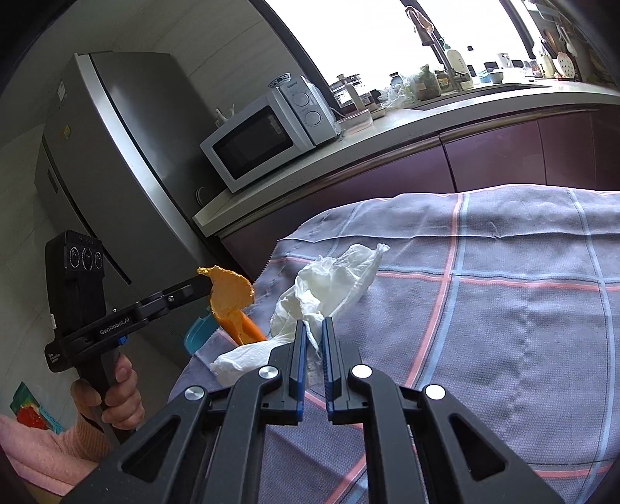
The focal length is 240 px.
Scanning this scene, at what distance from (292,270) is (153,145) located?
0.718 metres

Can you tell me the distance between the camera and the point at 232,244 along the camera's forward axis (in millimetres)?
742

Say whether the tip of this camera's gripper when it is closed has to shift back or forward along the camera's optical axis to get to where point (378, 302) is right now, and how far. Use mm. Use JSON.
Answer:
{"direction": "forward", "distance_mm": 96}

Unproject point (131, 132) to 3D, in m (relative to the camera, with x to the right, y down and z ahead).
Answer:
(-0.592, -0.447, 0.514)

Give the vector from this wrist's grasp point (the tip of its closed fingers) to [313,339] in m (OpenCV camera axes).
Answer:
(0.000, -0.001, -0.015)

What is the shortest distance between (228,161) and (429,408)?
90.4 cm

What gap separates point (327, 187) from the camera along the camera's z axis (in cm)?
57.7

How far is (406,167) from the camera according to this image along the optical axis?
0.509m

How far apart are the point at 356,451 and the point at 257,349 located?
102 millimetres

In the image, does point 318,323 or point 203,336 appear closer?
point 318,323

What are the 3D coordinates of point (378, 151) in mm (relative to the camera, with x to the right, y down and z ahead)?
(155, -275, 496)

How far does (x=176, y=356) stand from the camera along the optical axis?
121.8 centimetres

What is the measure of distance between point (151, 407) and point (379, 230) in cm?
159.2

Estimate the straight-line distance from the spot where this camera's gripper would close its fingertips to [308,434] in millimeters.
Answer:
95

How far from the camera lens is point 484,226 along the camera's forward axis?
0.207 m

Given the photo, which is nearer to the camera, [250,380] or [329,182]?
[250,380]

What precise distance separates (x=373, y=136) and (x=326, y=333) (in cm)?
51.6

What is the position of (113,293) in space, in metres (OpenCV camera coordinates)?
(-1.066, 0.132, 0.944)

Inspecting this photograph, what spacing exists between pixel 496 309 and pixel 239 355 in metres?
0.190

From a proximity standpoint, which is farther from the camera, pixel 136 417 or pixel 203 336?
pixel 203 336

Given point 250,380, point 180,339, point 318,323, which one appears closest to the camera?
point 250,380

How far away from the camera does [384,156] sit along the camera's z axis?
0.504 metres

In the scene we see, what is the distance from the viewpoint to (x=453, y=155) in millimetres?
459

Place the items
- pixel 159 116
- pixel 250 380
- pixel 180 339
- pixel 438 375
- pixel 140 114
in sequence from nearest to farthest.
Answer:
pixel 250 380 < pixel 438 375 < pixel 140 114 < pixel 159 116 < pixel 180 339

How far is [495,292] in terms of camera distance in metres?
0.158

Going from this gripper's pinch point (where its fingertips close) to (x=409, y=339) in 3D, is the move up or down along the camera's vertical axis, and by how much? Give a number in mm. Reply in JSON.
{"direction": "down", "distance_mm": 21}

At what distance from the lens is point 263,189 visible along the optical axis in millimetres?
605
